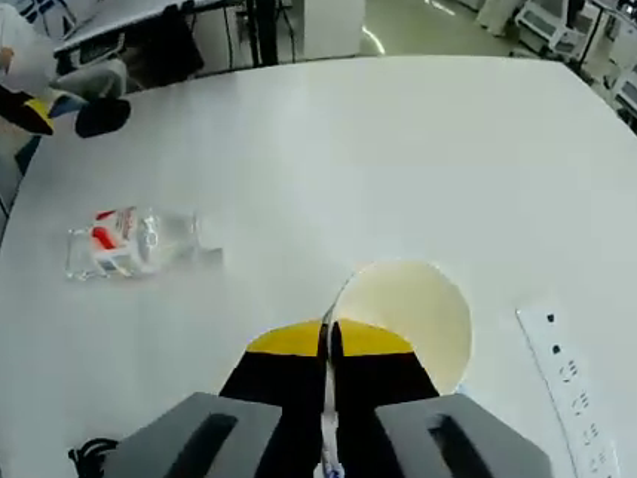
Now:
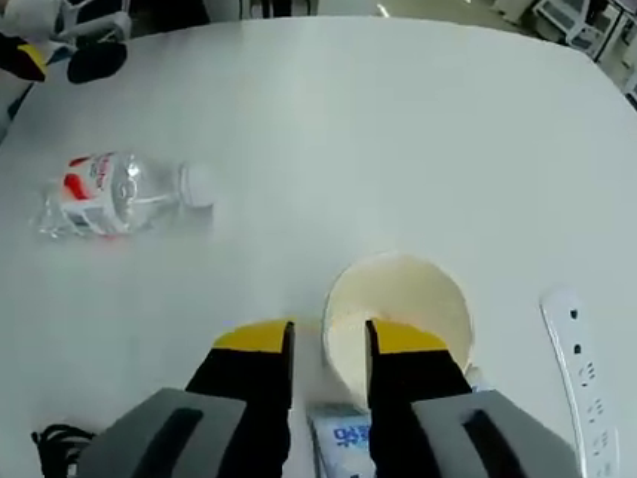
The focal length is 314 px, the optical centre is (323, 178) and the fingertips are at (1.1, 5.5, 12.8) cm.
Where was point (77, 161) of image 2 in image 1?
[103, 214]
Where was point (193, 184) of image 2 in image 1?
[206, 232]
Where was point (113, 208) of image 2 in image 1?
[138, 254]
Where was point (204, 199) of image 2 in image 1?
[215, 243]
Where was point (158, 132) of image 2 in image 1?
[168, 182]
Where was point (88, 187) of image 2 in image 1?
[115, 238]
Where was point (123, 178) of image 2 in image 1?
[146, 229]
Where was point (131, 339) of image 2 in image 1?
[154, 363]
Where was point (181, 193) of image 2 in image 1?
[196, 239]
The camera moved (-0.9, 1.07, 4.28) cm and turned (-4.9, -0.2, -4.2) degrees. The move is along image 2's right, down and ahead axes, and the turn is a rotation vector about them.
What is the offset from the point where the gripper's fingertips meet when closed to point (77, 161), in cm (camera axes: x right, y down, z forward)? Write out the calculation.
Match in image 1: (103, 214)
Lens distortion: too large to triangulate
Estimated depth ≈ 18.1 cm
Right of the camera ≈ -18.4 cm
Down from the camera ≈ -1.3 cm
From the fingertips = (right, down, depth) - fingertips = (-18.4, -1.3, 18.1) - (1.1, 5.5, 12.8) = (-19.5, -6.8, 5.3) cm
Between the fingers? no
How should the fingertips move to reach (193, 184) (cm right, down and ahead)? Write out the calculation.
Match in image 1: (206, 232)
Lens distortion: too large to triangulate
Estimated depth ≈ 19.6 cm
Right of the camera ≈ -8.6 cm
Down from the camera ≈ 0.4 cm
From the fingertips = (right, down, depth) - fingertips = (-8.6, 0.4, 19.6) - (1.1, 5.5, 12.8) = (-9.7, -5.1, 6.8) cm
Between the fingers? no
